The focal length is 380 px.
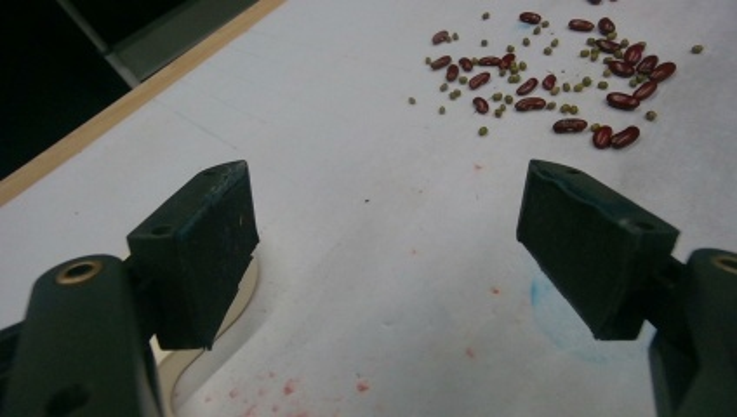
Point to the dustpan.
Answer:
(240, 299)

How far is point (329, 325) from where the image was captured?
172mm

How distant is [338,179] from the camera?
0.228 meters

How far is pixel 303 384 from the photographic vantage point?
159 millimetres

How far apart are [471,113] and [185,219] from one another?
195mm

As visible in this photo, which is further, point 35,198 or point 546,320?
point 35,198

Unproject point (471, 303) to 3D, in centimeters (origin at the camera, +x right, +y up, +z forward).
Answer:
(4.4, -4.0, 16.1)

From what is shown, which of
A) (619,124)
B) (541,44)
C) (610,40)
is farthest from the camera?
(541,44)

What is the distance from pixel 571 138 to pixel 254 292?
7.28 inches

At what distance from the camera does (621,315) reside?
0.078 meters

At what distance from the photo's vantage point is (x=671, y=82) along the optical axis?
20.5cm

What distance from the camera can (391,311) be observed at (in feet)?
0.553

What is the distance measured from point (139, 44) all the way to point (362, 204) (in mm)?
1583

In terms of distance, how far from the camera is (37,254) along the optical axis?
0.259m

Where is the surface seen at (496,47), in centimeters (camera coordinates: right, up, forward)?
(9.0, 11.4, 26.5)

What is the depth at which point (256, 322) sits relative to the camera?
0.183 m

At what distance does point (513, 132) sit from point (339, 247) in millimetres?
117

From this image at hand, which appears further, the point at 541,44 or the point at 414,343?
the point at 541,44
